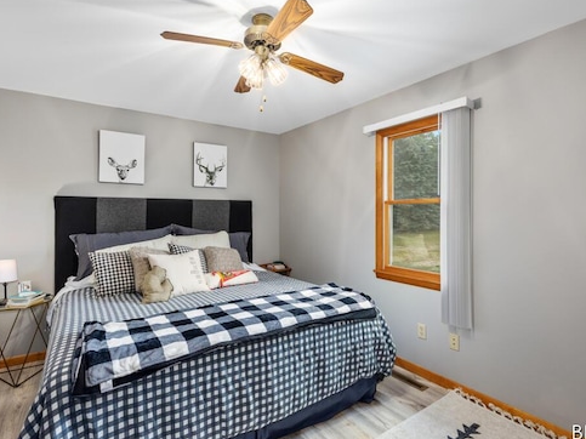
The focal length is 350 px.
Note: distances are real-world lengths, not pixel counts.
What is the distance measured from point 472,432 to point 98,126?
3.82 meters

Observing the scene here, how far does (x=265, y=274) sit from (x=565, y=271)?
238 centimetres

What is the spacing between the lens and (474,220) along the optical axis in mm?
2429

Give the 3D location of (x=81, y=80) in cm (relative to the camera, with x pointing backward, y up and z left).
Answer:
(-276, 109, 166)

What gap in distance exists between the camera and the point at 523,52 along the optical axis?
2.18m

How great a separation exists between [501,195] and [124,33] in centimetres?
255

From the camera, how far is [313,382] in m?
1.98

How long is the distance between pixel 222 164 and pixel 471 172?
8.51 feet

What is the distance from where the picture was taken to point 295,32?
6.73 feet

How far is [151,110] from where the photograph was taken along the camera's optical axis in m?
3.51

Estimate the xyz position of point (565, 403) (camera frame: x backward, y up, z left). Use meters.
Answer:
(-1.99, -1.06, -1.57)

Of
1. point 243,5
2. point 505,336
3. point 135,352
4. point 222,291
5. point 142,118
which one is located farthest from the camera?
point 142,118

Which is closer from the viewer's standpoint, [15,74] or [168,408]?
[168,408]

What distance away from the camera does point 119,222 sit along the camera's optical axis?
11.1 feet

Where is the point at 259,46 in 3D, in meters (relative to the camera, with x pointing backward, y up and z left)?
(-1.83, 0.90, 0.18)

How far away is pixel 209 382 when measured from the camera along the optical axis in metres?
1.63

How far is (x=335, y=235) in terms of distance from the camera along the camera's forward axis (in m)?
3.60

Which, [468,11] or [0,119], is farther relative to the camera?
[0,119]

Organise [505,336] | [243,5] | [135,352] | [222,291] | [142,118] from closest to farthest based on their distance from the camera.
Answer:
[135,352] → [243,5] → [505,336] → [222,291] → [142,118]

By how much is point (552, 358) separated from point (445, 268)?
784 mm

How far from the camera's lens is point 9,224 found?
2949 mm

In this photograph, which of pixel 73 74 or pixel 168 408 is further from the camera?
pixel 73 74

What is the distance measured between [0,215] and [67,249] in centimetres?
55
